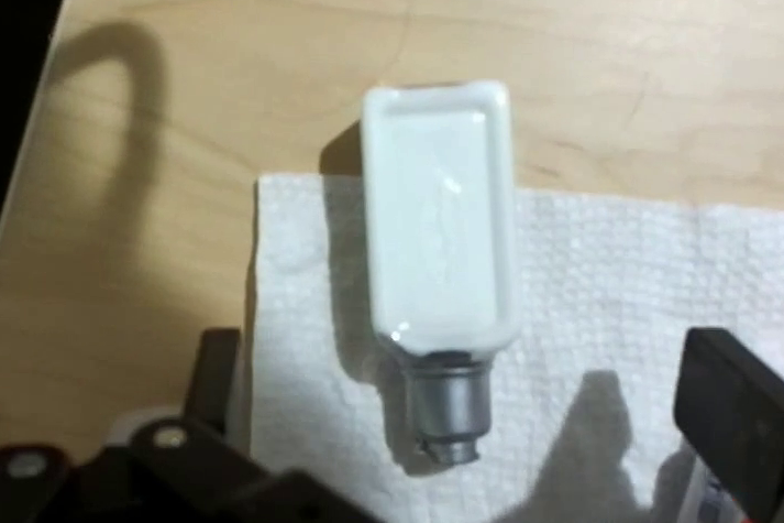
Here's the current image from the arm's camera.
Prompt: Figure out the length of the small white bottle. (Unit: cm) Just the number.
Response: 8.0

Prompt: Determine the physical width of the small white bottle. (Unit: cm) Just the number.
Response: 3.0

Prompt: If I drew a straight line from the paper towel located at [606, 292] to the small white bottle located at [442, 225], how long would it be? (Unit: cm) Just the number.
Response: 4.7

